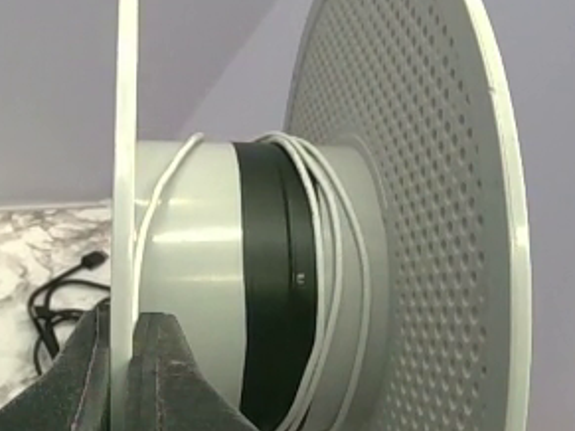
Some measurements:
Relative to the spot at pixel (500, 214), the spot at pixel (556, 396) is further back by 64 cm.
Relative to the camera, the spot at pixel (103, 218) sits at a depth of 106 cm.
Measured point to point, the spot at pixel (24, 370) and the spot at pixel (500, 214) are 74 cm apart.
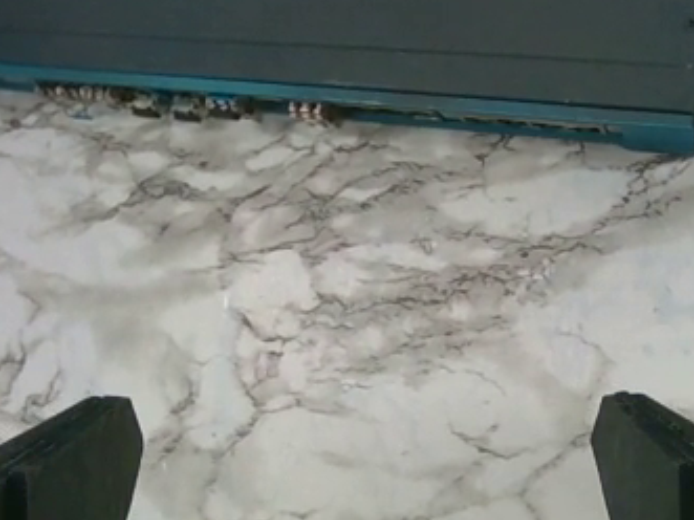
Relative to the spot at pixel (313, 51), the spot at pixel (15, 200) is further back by 11 cm.
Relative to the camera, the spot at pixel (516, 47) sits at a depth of 30 cm.
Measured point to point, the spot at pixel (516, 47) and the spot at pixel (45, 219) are 26 cm apart.
